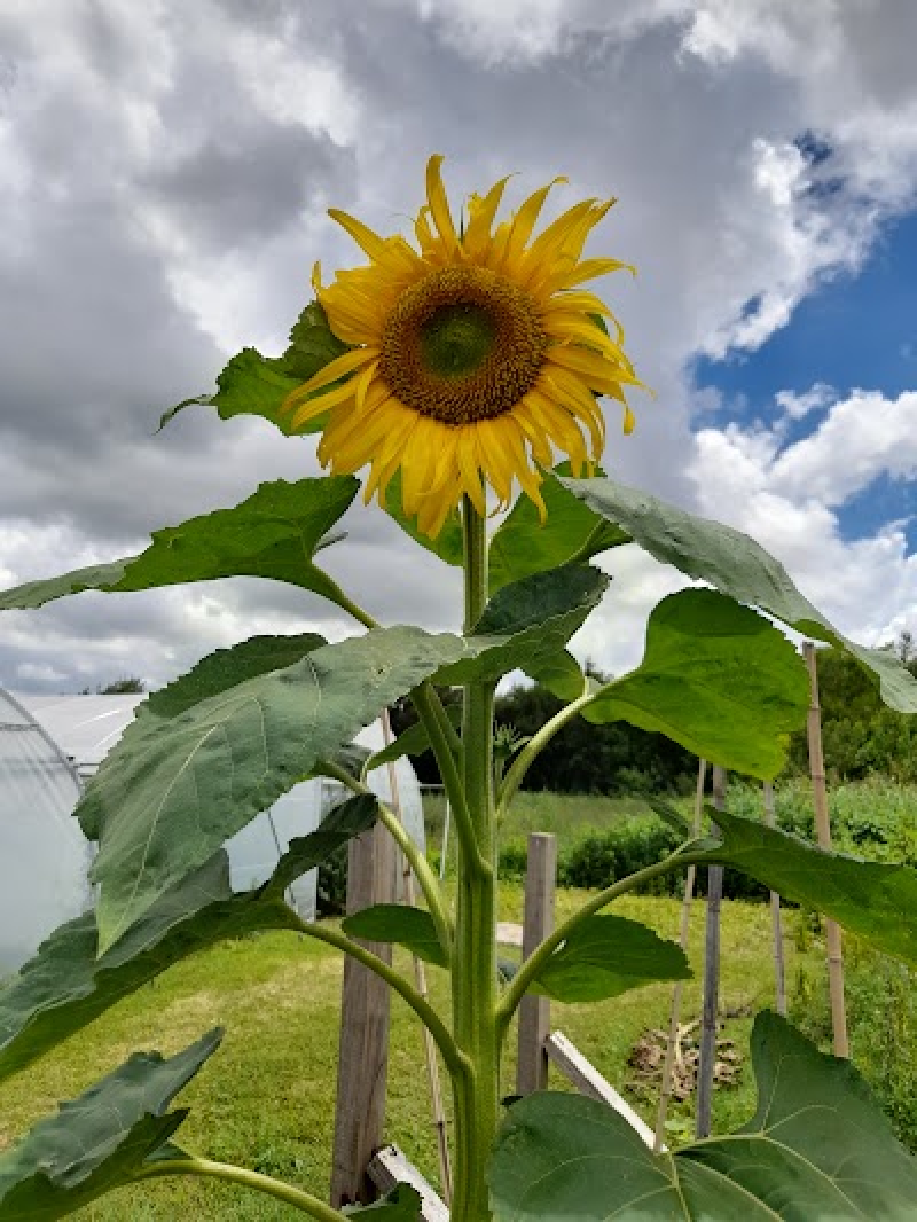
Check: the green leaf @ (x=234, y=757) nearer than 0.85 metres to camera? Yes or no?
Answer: No.
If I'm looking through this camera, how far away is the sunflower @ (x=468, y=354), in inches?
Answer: It's roughly 61.0 inches from the lens.
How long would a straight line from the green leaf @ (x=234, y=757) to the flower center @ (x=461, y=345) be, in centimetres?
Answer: It's about 45.7 centimetres.
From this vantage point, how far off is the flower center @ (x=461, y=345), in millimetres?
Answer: Roughly 1536 millimetres from the viewpoint.
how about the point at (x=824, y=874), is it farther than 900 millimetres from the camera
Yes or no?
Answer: Yes.
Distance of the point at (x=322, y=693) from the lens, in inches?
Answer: Maybe 50.5 inches.
